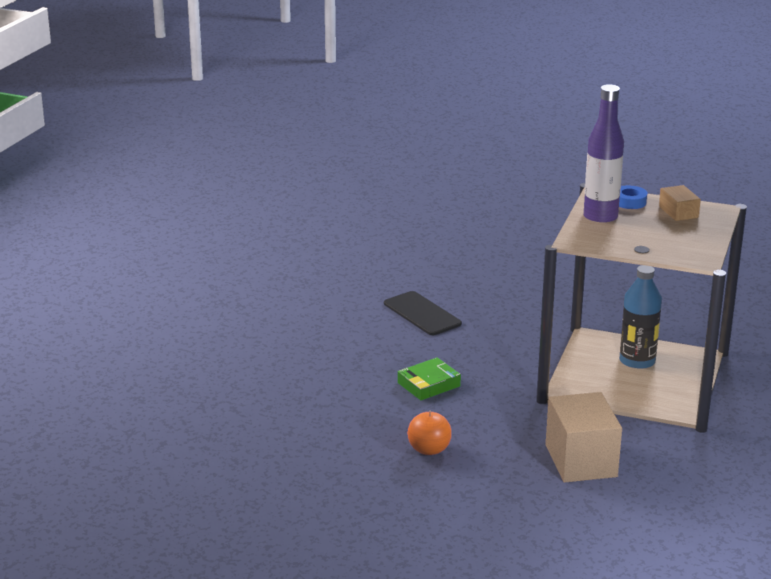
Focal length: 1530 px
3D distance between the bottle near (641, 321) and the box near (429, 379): 0.39 metres
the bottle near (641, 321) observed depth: 2.70 metres
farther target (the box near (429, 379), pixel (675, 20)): pixel (675, 20)
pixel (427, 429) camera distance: 2.48 metres
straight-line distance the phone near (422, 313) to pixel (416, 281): 0.15 metres
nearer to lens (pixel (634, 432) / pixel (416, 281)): pixel (634, 432)
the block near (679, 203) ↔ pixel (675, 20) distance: 2.08 metres
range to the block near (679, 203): 2.60 metres
